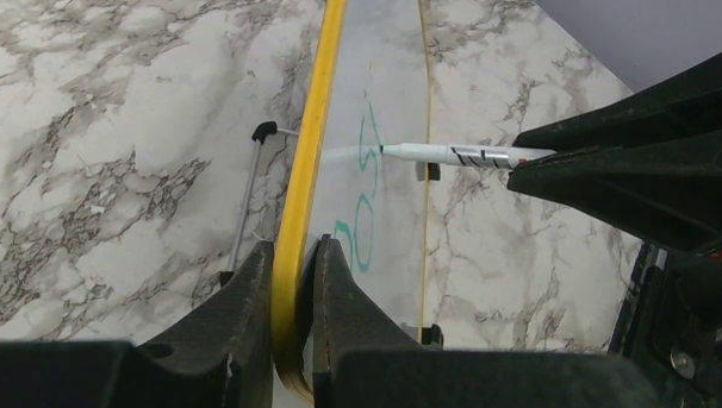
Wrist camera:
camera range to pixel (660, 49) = 732mm.
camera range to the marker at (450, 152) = 237mm.
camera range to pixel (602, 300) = 531mm.
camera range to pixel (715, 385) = 538mm.
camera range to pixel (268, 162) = 424mm.
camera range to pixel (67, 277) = 316mm.
